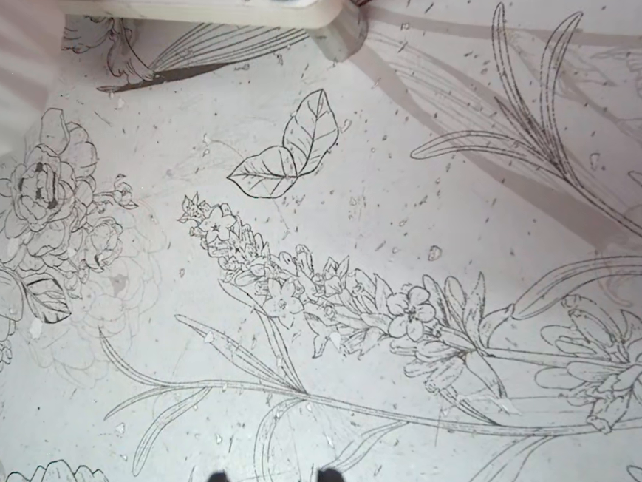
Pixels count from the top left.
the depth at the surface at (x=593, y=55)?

211 mm

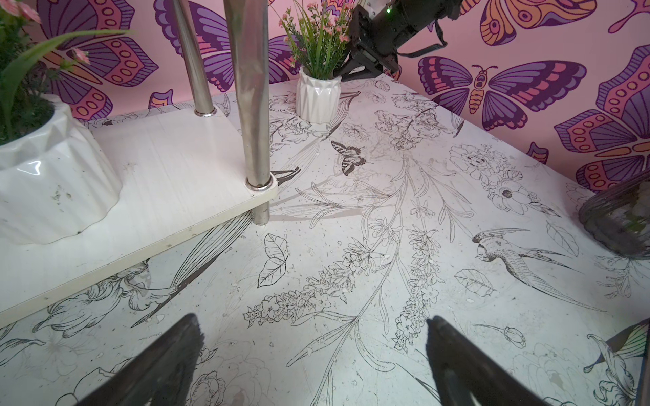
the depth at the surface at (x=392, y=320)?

244 mm

